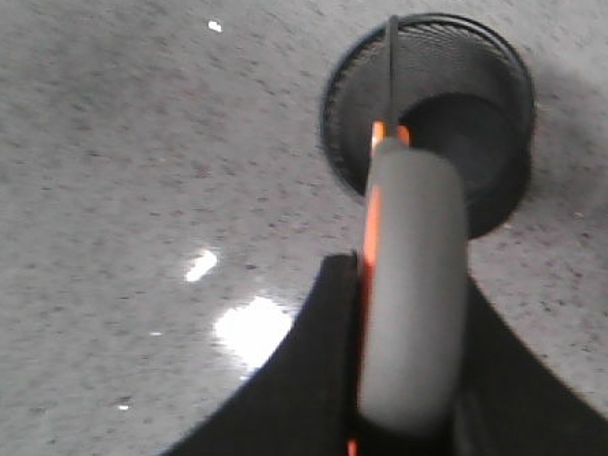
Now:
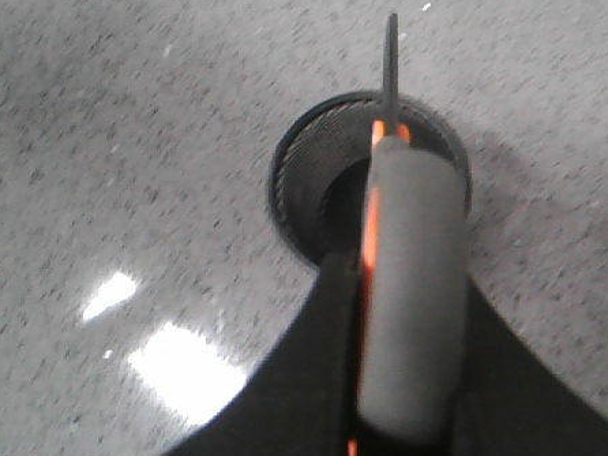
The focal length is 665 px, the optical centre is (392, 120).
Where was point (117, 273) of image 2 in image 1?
[166, 251]
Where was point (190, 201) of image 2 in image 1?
[238, 176]
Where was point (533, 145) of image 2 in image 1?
[605, 108]
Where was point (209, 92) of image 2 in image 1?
[256, 64]
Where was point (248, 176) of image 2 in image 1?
[296, 149]
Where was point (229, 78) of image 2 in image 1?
[277, 49]
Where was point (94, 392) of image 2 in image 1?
[143, 371]
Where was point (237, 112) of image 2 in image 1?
[285, 83]
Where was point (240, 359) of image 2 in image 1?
hidden
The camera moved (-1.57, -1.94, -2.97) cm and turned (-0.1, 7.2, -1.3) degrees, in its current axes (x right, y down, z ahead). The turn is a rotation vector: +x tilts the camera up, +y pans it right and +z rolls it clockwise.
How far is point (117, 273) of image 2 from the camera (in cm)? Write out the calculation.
Match in image 1: (166, 251)
Lens distortion: small
With the camera's turn undone = (166, 251) rotated by (0.1, -7.2, 1.3) degrees = (65, 250)
Parallax in x = 65 - 117 = -52 px
Pixels from centre = 65 - 392 = -327 px
Depth = (focal length * move right - pixels from centre * move ahead) / parallax = (665 * (-1.57) - (-327) * (-2.97)) / (-52) = (-1044.05 - 971.19) / (-52) = -2015.24 / (-52) = 38.8 cm
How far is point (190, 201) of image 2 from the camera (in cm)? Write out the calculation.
Match in image 1: (238, 176)
Lens distortion: small
With the camera's turn undone = (238, 176) rotated by (0.1, -7.2, 1.3) degrees = (146, 172)
Parallax in x = 146 - 190 = -44 px
Pixels from centre = 146 - 392 = -246 px
Depth = (focal length * move right - pixels from centre * move ahead) / parallax = (665 * (-1.57) - (-246) * (-2.97)) / (-44) = (-1044.05 - 730.62) / (-44) = -1774.67 / (-44) = 40.3 cm
